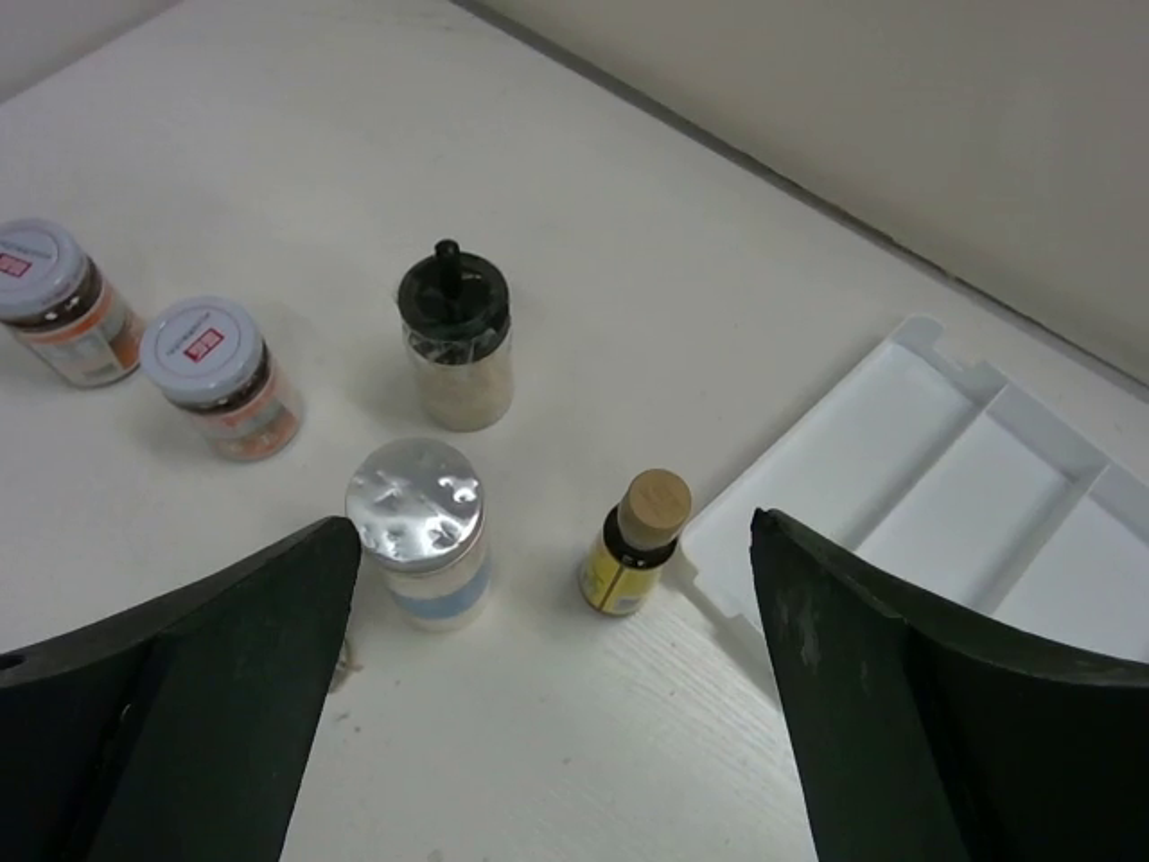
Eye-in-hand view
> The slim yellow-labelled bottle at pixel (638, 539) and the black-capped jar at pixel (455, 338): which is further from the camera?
Between the slim yellow-labelled bottle at pixel (638, 539) and the black-capped jar at pixel (455, 338), the more distant from the lens is the black-capped jar.
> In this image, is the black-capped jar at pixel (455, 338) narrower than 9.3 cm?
Yes
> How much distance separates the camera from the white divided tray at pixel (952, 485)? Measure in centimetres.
The distance between the lens and the white divided tray at pixel (952, 485) is 48.4 cm.
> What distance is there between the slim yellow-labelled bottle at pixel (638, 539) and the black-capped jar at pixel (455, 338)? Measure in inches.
Measured point to point, the slim yellow-labelled bottle at pixel (638, 539) and the black-capped jar at pixel (455, 338) are 5.9 in apart.
